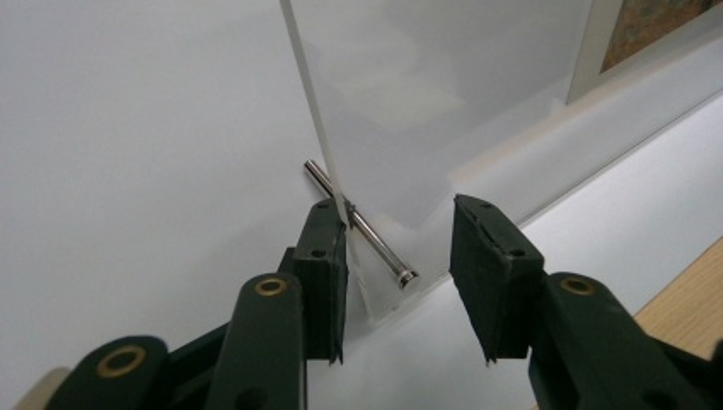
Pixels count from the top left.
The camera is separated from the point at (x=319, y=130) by 162 mm.
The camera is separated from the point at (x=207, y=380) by 62 mm.
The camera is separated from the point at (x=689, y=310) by 135 mm.
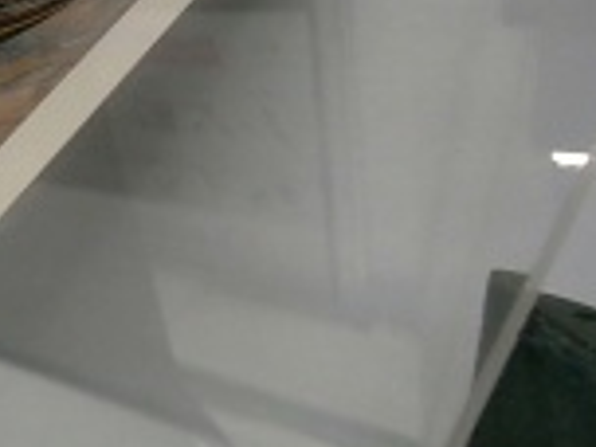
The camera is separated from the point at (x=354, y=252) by 165 mm.
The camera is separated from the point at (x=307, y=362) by 155 mm.
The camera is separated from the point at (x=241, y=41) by 208 mm.
